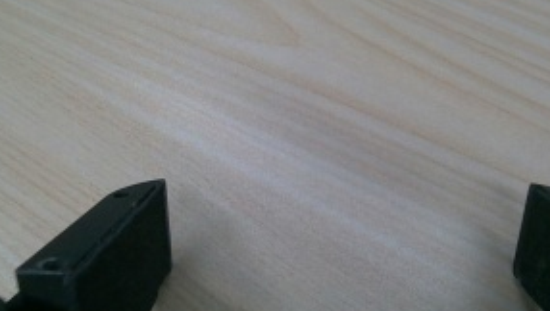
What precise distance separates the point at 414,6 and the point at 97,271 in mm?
131

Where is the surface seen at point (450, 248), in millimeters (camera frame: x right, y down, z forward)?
(44, 23, 101)

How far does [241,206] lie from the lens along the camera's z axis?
11.0 centimetres

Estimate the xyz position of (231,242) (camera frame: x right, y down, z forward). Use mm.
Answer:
(-11, 22, 105)

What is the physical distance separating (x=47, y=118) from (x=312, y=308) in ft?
0.310

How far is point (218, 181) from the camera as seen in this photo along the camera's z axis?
114 millimetres

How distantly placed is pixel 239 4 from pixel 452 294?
114 millimetres

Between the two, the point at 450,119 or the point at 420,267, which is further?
the point at 450,119

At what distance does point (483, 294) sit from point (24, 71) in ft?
0.484

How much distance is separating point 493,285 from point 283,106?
74 millimetres

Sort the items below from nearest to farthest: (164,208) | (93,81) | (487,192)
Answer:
1. (164,208)
2. (487,192)
3. (93,81)

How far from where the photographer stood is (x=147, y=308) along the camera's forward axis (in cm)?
8.0

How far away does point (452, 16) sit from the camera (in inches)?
5.54

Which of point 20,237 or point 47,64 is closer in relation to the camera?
point 20,237

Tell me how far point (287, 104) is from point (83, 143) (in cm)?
5.9

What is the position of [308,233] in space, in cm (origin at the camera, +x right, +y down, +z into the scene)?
(0.9, 2.0, 10.5)

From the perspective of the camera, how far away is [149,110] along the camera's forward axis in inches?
5.00

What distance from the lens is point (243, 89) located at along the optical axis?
0.129 meters

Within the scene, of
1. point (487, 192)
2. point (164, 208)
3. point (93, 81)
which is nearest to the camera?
point (164, 208)

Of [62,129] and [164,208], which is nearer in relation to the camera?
[164,208]

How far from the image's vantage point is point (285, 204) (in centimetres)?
10.9

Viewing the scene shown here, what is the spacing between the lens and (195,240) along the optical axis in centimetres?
10.6

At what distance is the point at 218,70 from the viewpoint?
0.133 meters
